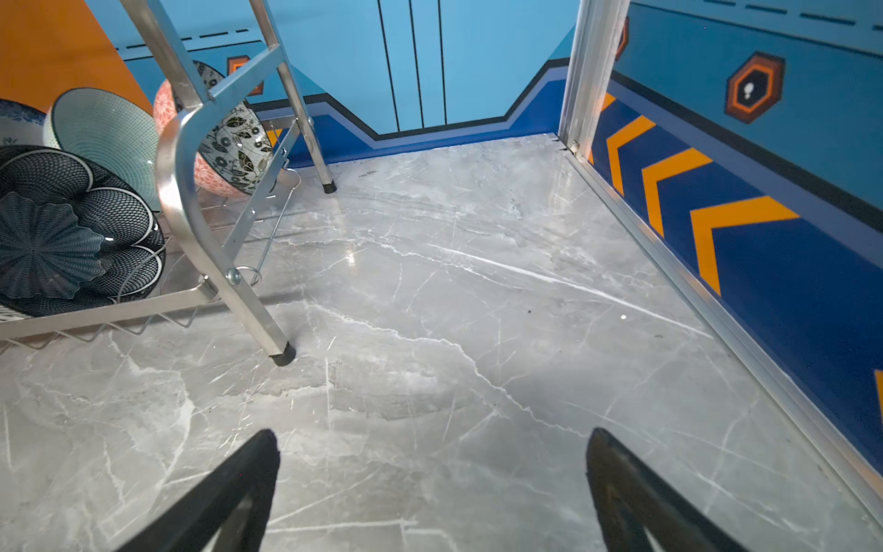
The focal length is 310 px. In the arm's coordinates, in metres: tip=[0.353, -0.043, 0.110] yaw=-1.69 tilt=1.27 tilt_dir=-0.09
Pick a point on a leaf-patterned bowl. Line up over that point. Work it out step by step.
Leaf-patterned bowl: pixel (229, 143)
Spot straight below the gripper: (451, 518)
Offset right in the picture ≈ -0.225 m
Offset up in the picture ≈ 0.295 m
Picture right, in the arm's axes = (cos(yaw), sin(yaw)) = (cos(-1.69), sin(-1.69)) = (-0.119, -0.993)
Picture up, in the arm's axes = (-sin(yaw), cos(yaw)) = (0.993, -0.119)
Move = offset right × picture right + offset up × picture up = -0.225 × (-0.119, -0.993) + 0.295 × (0.993, -0.119) = (0.320, 0.188) m
Goal = tip + move = (0.353, -0.043) + (0.320, 0.188) = (0.673, 0.145) m
Length of the move = √(0.320² + 0.188²) = 0.371 m
Already lined up (within 0.02 m)? 0.371 ≥ 0.02, so no
